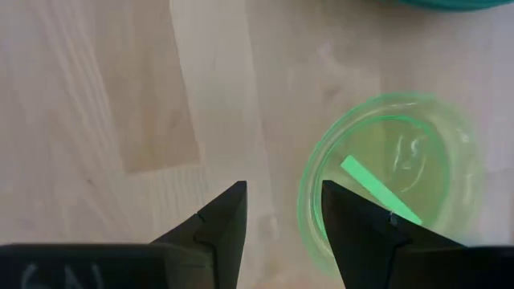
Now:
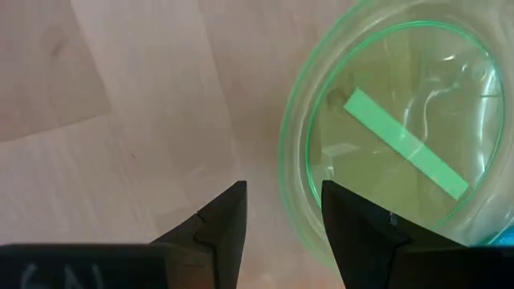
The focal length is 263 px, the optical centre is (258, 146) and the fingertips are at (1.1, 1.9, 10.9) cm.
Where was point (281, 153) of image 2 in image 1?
[301, 191]
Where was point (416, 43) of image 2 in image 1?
[388, 129]
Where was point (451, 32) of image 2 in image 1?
[409, 123]
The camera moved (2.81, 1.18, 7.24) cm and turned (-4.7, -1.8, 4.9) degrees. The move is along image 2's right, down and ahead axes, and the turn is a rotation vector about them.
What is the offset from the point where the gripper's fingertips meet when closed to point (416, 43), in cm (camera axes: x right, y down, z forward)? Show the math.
Match in image 1: (388, 129)
Lens distortion: small
Without the rotation = (388, 129) rotated by (4.7, 1.8, -4.9) degrees = (397, 95)
Disparity in y = 95 - 43 = 52 px
Pixels from centre = 95 - 146 = -51 px
Depth = (focal length * move down - pixels from centre * move ahead) / disparity = (263 * 1.18 - (-51) * 7.24) / 52 = (310.34 - (-369.24)) / 52 = 679.58 / 52 = 13.1 cm
Right of the camera = (x - centre x) * depth / focal length = (416 - 258) * 13.1 / 263 = 7.9 cm
Down from the camera = (y - centre y) * depth / focal length = (43 - 146) * 13.1 / 263 = -5.1 cm
From the fingertips = (right, down, depth) - fingertips = (7.9, -5.1, 13.1) - (1.1, 1.9, 10.9) = (6.8, -7.0, 2.2) cm
Is that point where the fingertips would close? no
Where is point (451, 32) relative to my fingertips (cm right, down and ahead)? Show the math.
Match in image 1: (409, 123)
Lens distortion: small
Without the rotation = (409, 123) rotated by (4.7, 1.8, -4.9) degrees = (419, 87)
Disparity in y = 87 - 32 = 55 px
Pixels from centre = 87 - 146 = -59 px
Depth = (focal length * move down - pixels from centre * move ahead) / disparity = (263 * 1.18 - (-59) * 7.24) / 55 = (310.34 - (-427.16)) / 55 = 737.5 / 55 = 13.4 cm
Right of the camera ≈ 10.0 cm
Down from the camera ≈ -5.9 cm
From the fingertips = (right, down, depth) - fingertips = (10.0, -5.9, 13.4) - (1.1, 1.9, 10.9) = (8.9, -7.8, 2.5) cm
Is that point where the fingertips would close? no
